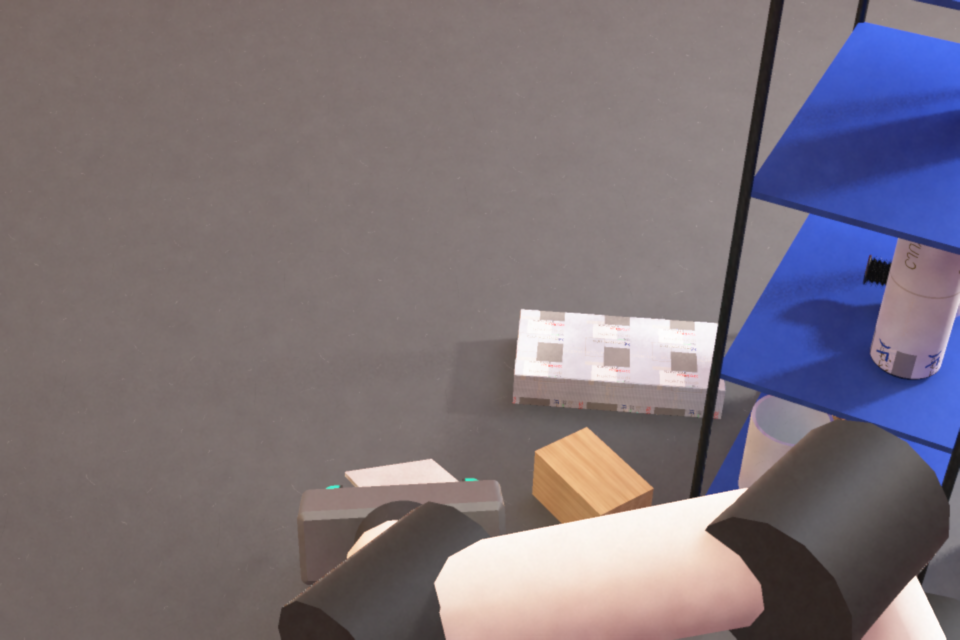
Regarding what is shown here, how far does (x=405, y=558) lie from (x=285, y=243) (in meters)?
0.729

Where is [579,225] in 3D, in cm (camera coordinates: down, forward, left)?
(-10.2, 151.4, -10.8)

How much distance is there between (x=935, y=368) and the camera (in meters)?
1.052

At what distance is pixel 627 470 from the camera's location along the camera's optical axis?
114.3 centimetres

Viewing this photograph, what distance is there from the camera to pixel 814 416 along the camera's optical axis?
3.839 feet

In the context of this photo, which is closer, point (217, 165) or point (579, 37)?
point (217, 165)

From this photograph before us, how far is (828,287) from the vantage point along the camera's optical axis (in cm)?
114.8

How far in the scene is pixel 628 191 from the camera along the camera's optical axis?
1.570 m

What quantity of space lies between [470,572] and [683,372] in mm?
524

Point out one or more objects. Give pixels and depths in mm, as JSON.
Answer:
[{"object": "block", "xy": [586, 479], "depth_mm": 1134}]

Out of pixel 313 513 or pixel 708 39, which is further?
pixel 708 39

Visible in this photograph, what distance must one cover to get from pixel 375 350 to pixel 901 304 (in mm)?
516

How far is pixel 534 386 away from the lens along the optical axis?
4.149ft

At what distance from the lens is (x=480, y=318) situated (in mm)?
1379

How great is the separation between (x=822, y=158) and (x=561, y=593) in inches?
15.75

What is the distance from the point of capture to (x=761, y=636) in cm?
77.1

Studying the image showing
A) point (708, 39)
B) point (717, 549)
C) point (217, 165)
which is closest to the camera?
point (717, 549)

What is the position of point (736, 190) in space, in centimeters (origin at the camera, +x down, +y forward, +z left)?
(-14.6, 157.7, -28.9)
